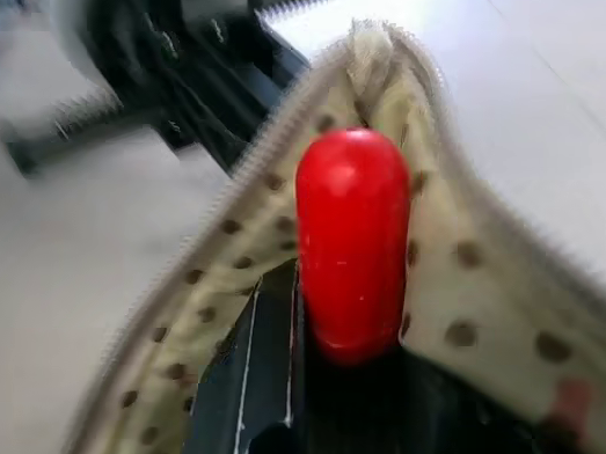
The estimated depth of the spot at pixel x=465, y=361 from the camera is 6.1 cm.
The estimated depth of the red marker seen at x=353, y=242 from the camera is 6.4 cm.
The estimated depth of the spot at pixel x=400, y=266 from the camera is 6.7 cm.
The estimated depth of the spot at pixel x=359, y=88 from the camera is 8.0 cm.
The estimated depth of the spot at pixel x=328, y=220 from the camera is 6.4 cm.
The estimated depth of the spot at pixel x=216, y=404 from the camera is 6.0 cm.
